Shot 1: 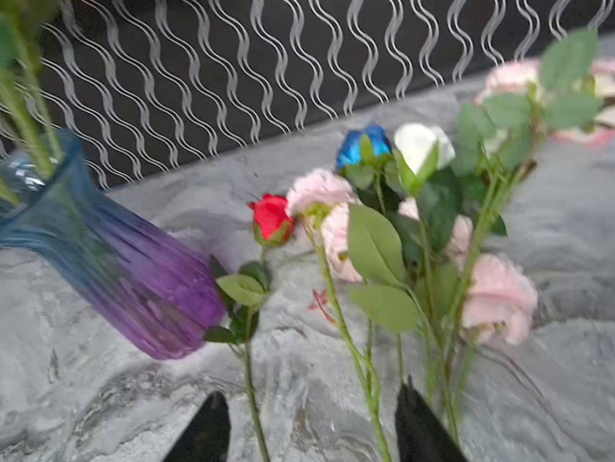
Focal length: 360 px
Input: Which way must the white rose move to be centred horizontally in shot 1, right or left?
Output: left
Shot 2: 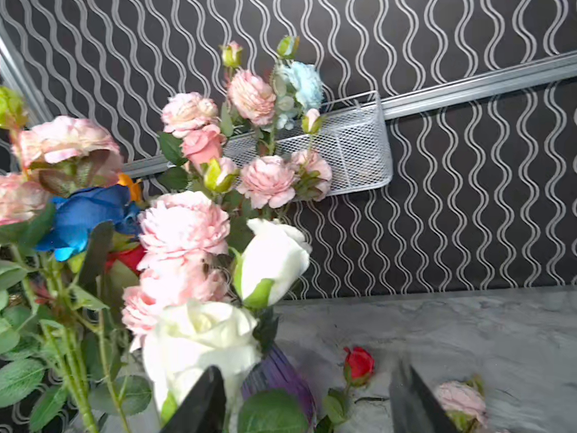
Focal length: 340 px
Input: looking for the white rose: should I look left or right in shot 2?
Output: left
